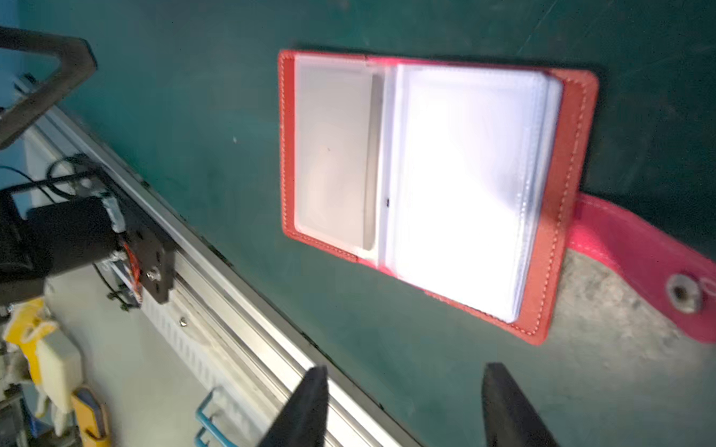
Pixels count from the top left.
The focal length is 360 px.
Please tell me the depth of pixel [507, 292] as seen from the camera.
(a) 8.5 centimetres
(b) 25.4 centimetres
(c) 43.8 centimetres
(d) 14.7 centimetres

(d) 14.7 centimetres

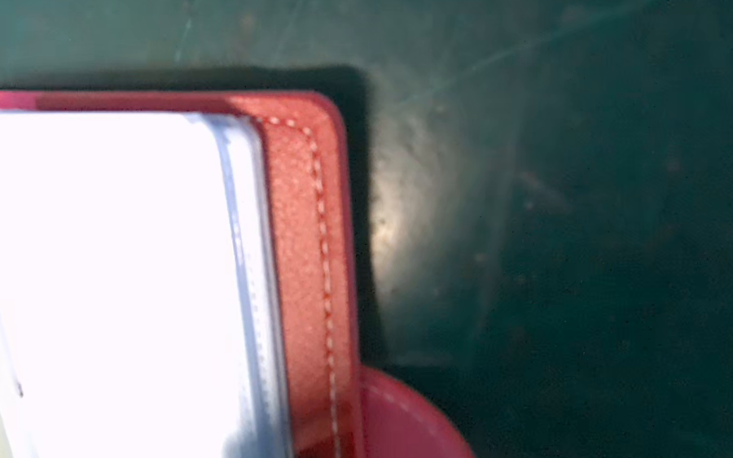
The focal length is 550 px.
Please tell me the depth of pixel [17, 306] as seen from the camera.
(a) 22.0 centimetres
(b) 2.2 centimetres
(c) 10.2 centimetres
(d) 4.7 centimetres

(c) 10.2 centimetres

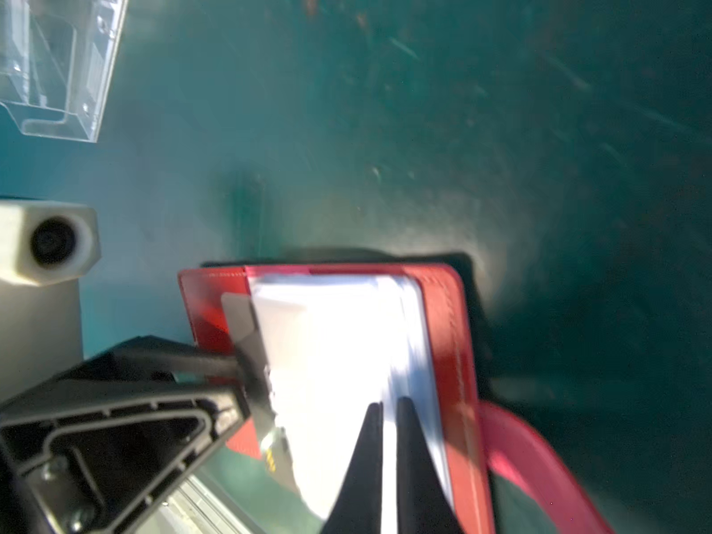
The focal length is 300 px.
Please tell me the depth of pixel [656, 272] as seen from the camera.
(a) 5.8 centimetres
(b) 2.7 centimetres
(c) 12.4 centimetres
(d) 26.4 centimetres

(a) 5.8 centimetres

